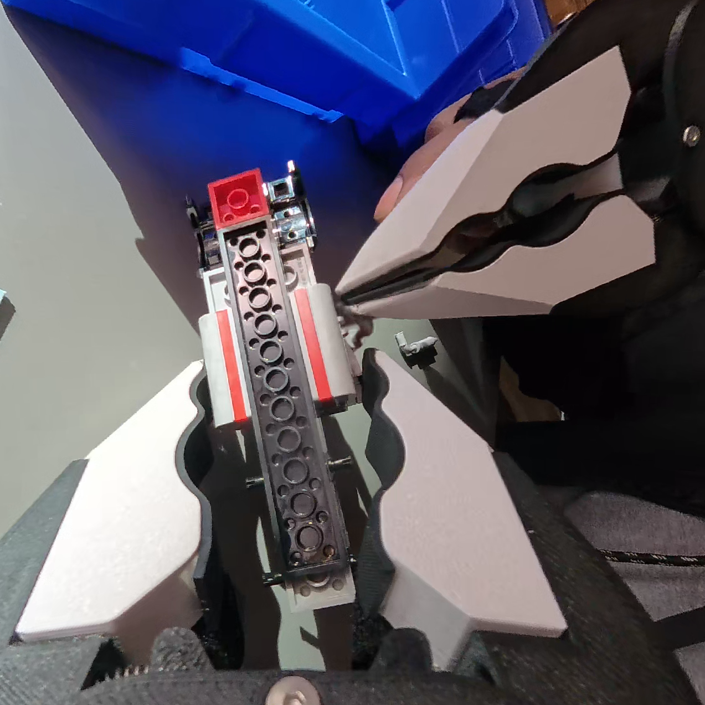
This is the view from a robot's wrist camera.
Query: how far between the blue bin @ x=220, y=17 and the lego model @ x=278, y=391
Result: 125 millimetres
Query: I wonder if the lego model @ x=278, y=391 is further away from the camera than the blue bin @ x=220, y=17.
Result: no
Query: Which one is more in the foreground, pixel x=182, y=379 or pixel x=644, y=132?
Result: pixel x=182, y=379
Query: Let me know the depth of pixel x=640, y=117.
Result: 162 millimetres
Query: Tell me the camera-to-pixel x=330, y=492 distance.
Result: 104 millimetres
